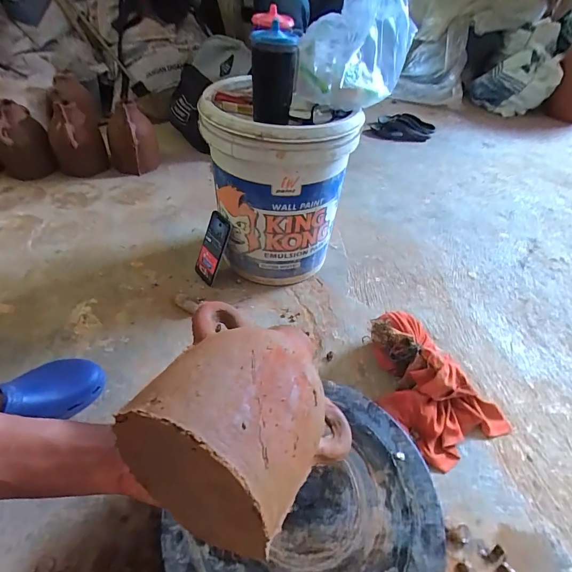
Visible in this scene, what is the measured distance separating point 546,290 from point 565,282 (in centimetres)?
7.3

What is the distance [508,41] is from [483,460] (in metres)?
1.924

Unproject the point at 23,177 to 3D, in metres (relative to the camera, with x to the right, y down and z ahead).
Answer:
(-0.825, -0.341, 1.142)

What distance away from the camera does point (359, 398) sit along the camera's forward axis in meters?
0.566

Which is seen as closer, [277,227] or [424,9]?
[277,227]

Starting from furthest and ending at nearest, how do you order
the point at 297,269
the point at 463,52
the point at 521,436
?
the point at 463,52, the point at 297,269, the point at 521,436

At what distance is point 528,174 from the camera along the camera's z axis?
1.336m

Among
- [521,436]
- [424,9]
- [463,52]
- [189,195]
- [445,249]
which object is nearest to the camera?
[521,436]

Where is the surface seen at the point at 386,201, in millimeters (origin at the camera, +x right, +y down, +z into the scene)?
(318, -266, 1150)

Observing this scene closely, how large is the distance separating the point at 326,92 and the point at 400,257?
47.5 cm

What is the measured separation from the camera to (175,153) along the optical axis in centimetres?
129.5

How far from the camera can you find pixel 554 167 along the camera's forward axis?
1389mm

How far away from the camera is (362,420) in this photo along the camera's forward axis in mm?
541

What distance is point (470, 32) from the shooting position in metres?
1.675

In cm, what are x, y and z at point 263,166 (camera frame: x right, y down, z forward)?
(-4.1, -21.4, 65.1)

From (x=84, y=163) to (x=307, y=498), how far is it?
1160 millimetres

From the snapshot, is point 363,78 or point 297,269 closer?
point 363,78

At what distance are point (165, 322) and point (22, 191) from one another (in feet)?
2.432

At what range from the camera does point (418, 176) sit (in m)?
1.287

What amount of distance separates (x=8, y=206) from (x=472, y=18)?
79.56 inches

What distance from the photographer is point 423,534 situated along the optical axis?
0.440 metres

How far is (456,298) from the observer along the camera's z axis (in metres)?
0.863

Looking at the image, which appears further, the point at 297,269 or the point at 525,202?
the point at 525,202
